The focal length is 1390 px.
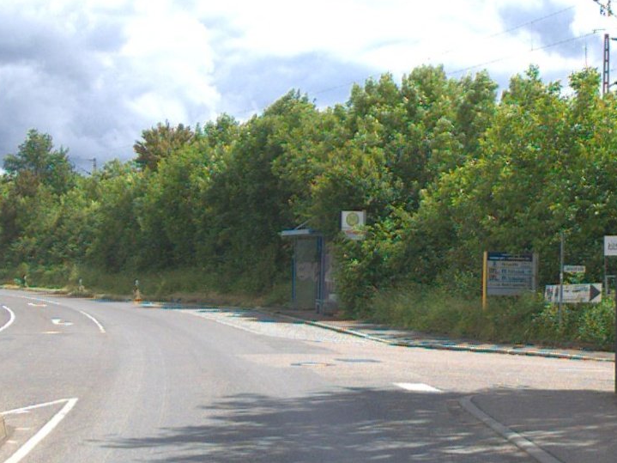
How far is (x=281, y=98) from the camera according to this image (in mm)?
63845

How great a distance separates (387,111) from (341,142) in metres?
1.99

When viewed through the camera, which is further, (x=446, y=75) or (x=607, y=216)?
(x=446, y=75)

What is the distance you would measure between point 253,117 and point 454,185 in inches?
1082

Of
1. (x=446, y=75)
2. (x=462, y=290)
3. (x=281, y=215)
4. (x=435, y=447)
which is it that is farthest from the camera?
(x=281, y=215)

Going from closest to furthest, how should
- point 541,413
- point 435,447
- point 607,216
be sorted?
1. point 435,447
2. point 541,413
3. point 607,216

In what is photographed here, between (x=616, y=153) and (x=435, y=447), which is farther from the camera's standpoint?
(x=616, y=153)

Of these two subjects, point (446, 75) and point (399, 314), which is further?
point (446, 75)

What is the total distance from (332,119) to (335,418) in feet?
133

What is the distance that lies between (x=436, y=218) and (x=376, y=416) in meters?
27.2

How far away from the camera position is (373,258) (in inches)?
1777

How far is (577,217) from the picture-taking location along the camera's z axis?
36717 millimetres

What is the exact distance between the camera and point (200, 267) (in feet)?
241

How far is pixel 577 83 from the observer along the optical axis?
36684 mm

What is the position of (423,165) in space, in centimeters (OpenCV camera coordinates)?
(392, -214, 4732)

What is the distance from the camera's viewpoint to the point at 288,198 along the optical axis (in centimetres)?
6126

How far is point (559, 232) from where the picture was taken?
3783 cm

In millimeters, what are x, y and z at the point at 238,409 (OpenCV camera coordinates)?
(-775, 1885, 15413)

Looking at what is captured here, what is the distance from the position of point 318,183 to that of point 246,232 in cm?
1466

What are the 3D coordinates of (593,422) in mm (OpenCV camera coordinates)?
(2776, 1768, 13390)

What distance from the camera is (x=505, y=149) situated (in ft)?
119

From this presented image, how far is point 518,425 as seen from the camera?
13.3 metres

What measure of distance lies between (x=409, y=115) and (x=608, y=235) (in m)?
16.9
